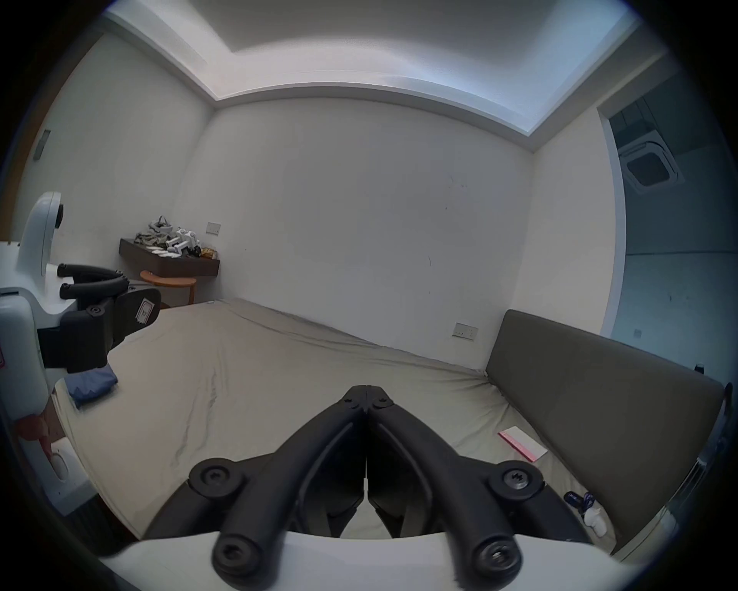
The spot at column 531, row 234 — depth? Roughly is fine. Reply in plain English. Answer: Looks like 126cm.
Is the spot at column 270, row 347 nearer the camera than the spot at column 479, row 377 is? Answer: yes
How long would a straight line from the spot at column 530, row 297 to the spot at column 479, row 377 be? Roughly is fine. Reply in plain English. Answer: Around 63cm.
